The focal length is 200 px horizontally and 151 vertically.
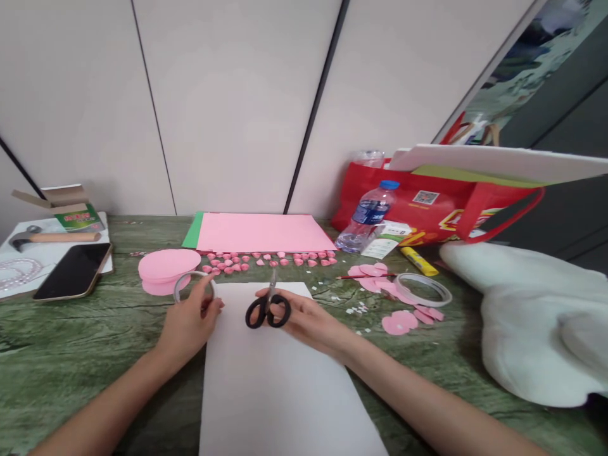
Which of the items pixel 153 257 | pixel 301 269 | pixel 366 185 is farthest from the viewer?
pixel 366 185

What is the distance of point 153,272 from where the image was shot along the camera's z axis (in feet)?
1.023

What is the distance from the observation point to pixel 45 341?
182 millimetres

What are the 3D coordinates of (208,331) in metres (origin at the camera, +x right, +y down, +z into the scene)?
(-0.116, 0.173, 0.227)

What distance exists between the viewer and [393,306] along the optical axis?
1.404 feet

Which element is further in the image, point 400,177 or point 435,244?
point 435,244

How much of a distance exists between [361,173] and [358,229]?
188 millimetres

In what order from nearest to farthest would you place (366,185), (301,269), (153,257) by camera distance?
(153,257)
(301,269)
(366,185)

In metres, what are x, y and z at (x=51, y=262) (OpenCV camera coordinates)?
(-0.478, 0.091, 0.262)

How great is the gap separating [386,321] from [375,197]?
30.1 centimetres

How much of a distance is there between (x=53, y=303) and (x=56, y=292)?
2.2cm

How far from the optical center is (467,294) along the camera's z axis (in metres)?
0.525

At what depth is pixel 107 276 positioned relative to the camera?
0.291 m

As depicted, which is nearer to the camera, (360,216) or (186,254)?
(186,254)

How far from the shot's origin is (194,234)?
1.501ft

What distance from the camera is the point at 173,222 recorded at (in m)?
0.498

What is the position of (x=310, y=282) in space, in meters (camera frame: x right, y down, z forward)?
(0.009, 0.147, 0.427)

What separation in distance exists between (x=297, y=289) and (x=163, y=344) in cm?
24.5

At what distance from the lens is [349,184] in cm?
59.5

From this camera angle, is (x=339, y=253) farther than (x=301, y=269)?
Yes

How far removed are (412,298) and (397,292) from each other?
0.024 metres

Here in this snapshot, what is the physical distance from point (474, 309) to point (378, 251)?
0.197m

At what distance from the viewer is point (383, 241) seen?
0.530 meters
